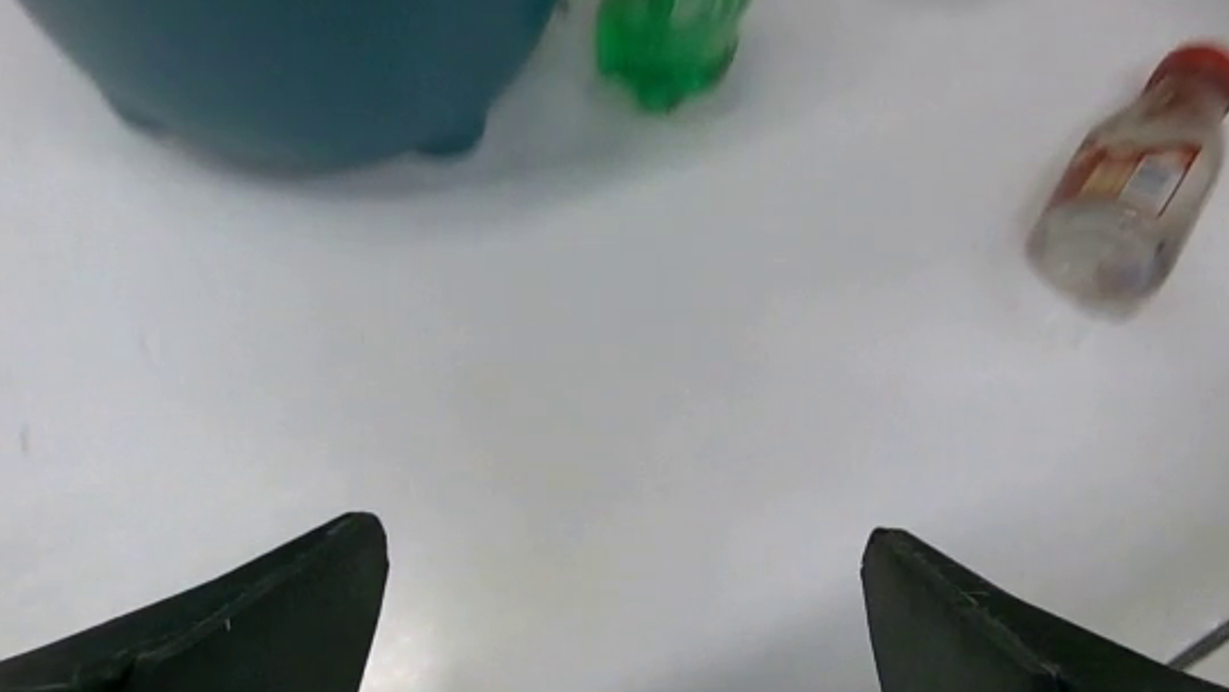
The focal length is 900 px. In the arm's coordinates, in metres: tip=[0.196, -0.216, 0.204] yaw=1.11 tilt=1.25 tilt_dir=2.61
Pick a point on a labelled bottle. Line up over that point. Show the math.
Labelled bottle: at (1107, 240)
Spot straight below the gripper: (523, 667)
Offset right in the picture ≈ 0.232 m
Offset up in the picture ≈ 0.180 m
Picture right, in the arm's axes = (cos(yaw), sin(yaw)) = (cos(1.11), sin(1.11)) = (0.445, 0.896)
Picture up, in the arm's axes = (-sin(yaw), cos(yaw)) = (-0.896, 0.445)
Move = offset right · picture right + offset up · picture up = 0.232 · (0.445, 0.896) + 0.180 · (-0.896, 0.445) = (-0.058, 0.288) m
New position = tip + move = (0.196, -0.216) + (-0.058, 0.288) = (0.138, 0.072) m
Distance to move = √((-0.058)² + 0.288²) = 0.294 m
Lined up before moving (within 0.02 m)? 0.294 ≥ 0.02, so no
